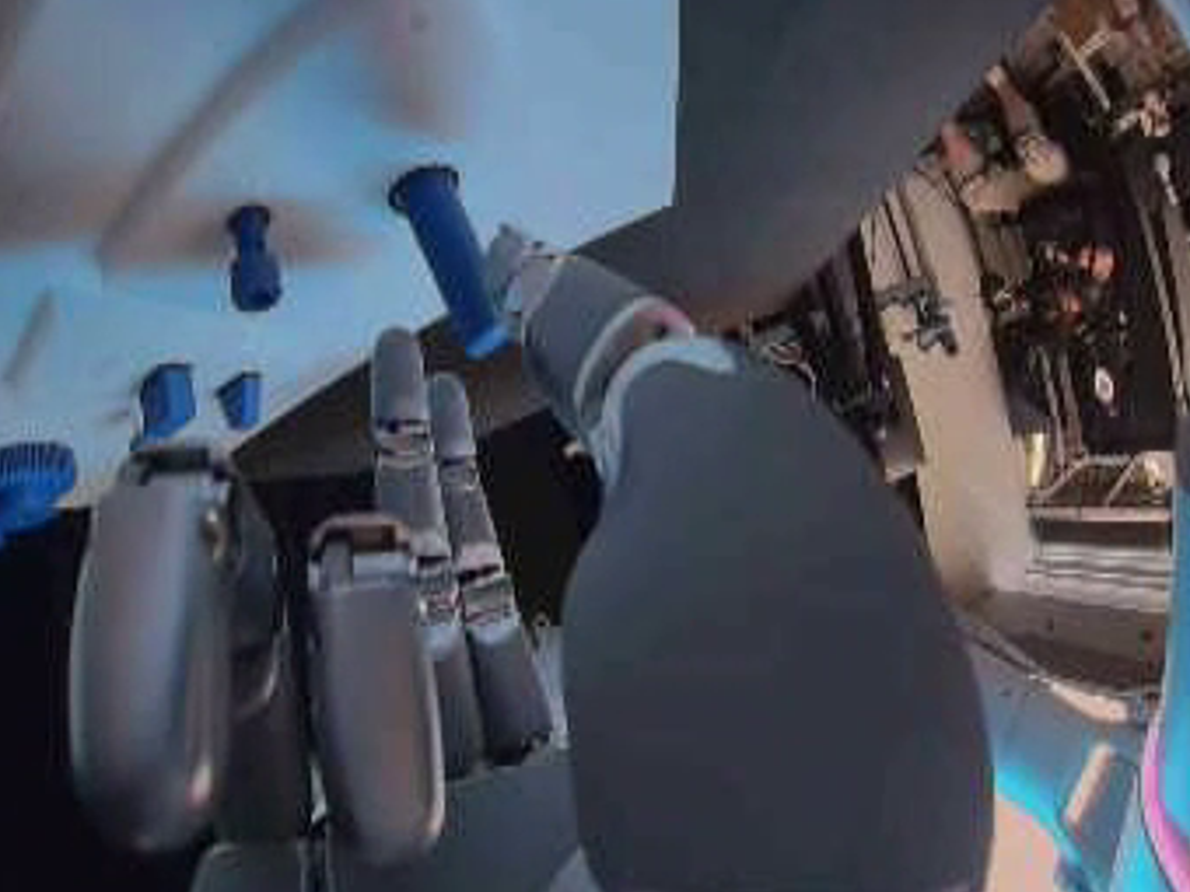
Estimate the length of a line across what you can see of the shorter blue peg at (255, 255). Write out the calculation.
True span: about 2.3 cm
Edge pixels: (255, 204), (255, 313)
Span in pixels = 313 - 204 = 109 px
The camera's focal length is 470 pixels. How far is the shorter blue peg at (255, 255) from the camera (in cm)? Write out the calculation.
Depth = focal length * true span / span in pixels = 470 * 2.3 / 109 = 9.9 cm
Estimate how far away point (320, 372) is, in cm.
21.8
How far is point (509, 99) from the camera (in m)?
0.110
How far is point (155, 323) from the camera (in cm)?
11.3
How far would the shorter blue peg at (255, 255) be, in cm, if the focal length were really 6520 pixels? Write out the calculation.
Depth = focal length * true span / span in pixels = 6520 * 2.3 / 109 = 137.6 cm
